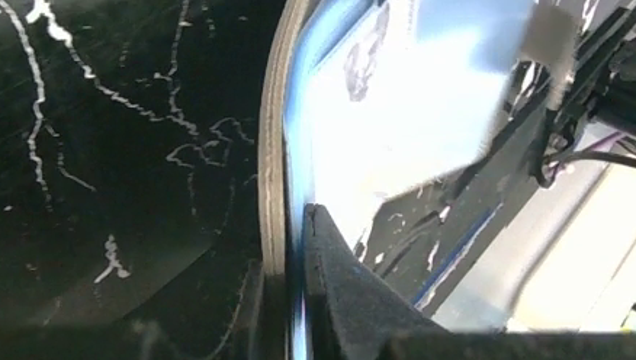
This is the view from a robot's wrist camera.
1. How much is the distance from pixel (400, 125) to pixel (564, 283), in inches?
26.2 in
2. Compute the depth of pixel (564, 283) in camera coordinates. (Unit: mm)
779 mm
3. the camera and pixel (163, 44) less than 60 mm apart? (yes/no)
no
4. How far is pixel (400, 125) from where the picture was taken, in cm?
18.9 cm
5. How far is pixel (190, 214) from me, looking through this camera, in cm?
15.7 cm
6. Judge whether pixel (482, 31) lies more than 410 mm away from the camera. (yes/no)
no
